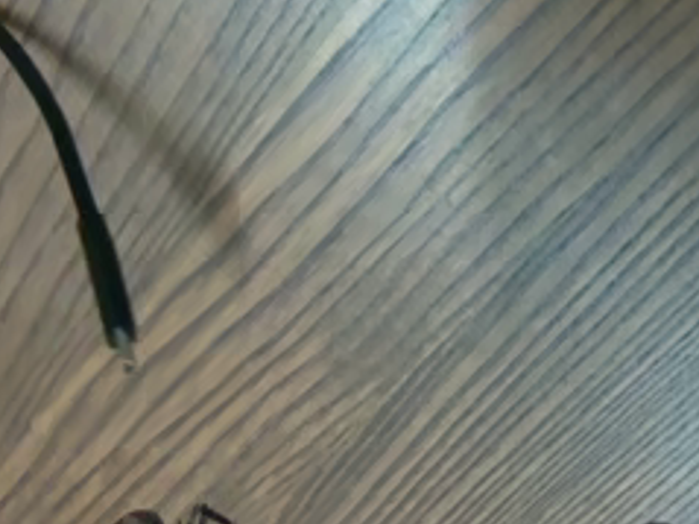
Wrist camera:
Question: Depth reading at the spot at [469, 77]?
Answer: Depth: 22.3cm.

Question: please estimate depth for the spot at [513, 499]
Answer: 27.2cm, roughly.

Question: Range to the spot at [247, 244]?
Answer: It's 25.5cm away.

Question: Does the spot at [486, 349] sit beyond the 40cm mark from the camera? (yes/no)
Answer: No

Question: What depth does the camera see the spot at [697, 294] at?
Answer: 23.4cm or so.

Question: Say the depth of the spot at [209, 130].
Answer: Roughly 24.4cm.

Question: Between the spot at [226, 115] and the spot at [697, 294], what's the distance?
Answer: My estimate is 12.7cm.

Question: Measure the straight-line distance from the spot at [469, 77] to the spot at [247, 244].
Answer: About 7.5cm.

